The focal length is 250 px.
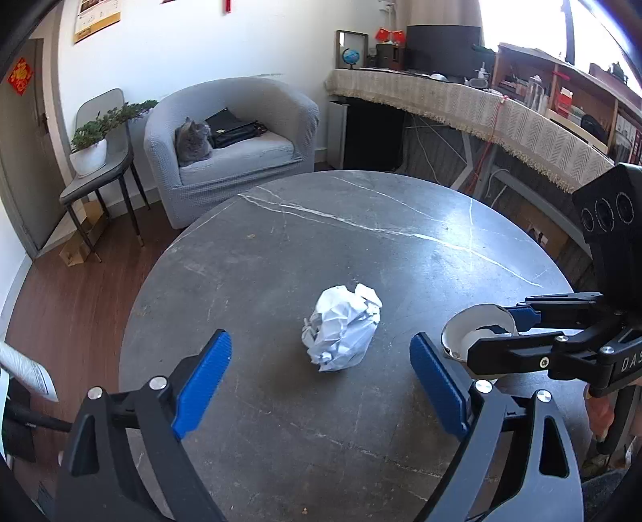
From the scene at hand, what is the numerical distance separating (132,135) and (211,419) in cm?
155.0

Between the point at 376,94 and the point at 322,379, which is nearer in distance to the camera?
the point at 322,379

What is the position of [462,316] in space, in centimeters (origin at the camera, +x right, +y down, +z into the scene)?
(9.1, 3.2, 13.6)

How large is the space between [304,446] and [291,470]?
1.7 centimetres

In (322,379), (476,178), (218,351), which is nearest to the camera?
(218,351)

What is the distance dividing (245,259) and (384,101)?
118.4 centimetres

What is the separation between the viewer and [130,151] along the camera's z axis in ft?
2.90

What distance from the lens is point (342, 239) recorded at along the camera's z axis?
0.24 meters

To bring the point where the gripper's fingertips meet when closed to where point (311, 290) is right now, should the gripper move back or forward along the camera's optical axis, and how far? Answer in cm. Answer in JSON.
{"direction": "forward", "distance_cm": 6.1}

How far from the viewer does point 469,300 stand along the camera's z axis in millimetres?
184

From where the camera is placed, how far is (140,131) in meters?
0.97

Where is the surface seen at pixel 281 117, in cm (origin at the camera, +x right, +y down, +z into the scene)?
(-16.6, -66.0, 94.6)

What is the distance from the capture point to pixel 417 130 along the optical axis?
4.488ft

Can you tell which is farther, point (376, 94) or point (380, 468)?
point (376, 94)

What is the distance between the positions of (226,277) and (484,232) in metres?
0.30

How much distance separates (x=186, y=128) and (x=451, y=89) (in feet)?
3.25

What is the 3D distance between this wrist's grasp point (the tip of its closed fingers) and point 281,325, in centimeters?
4.6

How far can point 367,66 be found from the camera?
48.53 inches

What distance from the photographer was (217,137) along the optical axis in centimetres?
90.2

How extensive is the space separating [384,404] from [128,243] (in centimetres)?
141.5

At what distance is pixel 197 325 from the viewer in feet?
0.54

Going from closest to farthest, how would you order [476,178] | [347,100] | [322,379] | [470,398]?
1. [470,398]
2. [322,379]
3. [476,178]
4. [347,100]

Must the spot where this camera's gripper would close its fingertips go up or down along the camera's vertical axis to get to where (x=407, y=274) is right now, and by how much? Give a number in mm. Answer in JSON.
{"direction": "up", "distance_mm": 28}

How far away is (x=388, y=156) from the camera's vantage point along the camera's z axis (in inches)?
60.85

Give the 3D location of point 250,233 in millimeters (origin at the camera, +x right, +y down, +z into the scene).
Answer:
(-69, -33, 241)

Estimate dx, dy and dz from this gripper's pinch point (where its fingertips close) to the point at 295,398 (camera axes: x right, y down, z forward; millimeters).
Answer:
(-14, 44, 1)
